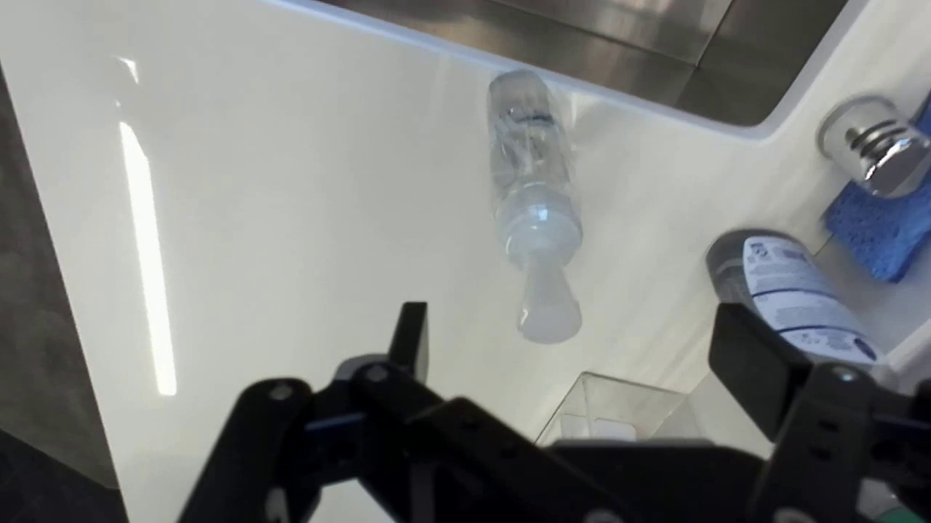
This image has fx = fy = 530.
**Question:** What is the camera-relative position of the bottle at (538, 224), in cm, with the axes x right, y down, z forward?
**Answer:** (3.1, -1.8, 24.3)

**Question:** quick one: x, y, z of the blue sponge from the camera in cm? axes x right, y down, z forward.
**Answer:** (26.2, -2.4, 34.1)

